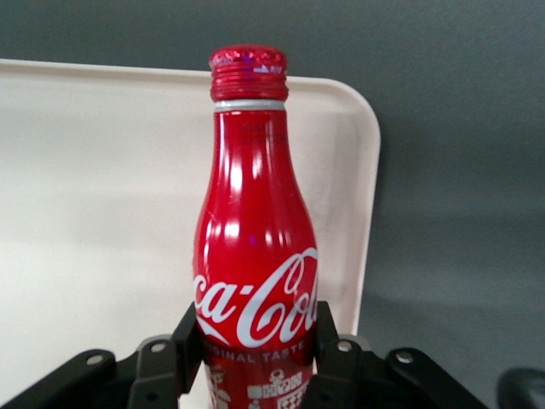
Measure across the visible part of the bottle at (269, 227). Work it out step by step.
True size ~ 4.2 cm
Endpoints: (197, 227), (311, 227)
Size in the image = 311 - 197 = 114 px
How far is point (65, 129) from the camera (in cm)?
21.4
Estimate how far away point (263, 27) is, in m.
0.198
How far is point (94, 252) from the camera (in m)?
0.218
